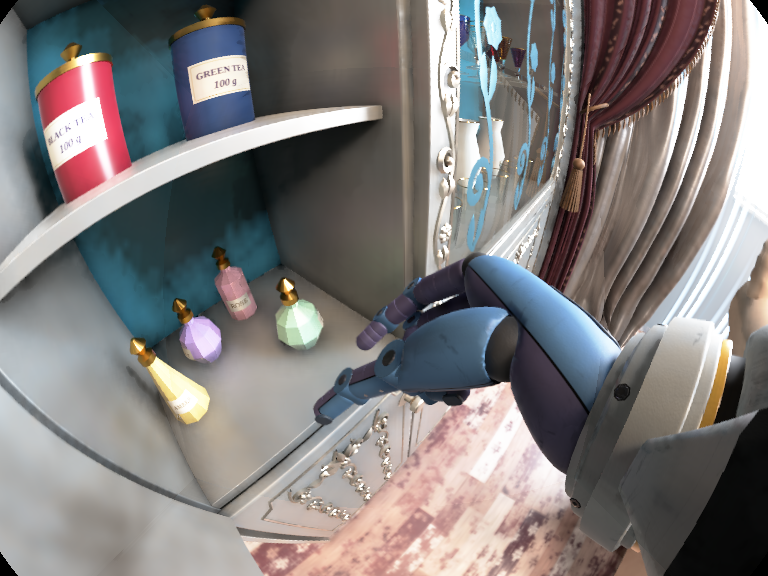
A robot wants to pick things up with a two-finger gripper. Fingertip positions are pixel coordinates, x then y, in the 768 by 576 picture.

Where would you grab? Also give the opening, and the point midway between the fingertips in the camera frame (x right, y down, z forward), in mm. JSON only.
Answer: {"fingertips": [[171, 329], [203, 311]], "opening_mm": 50, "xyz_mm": [-250, 41, 295]}

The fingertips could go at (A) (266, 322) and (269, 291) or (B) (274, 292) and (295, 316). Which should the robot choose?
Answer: B

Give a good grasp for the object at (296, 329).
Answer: [[266, 311], [314, 296]]

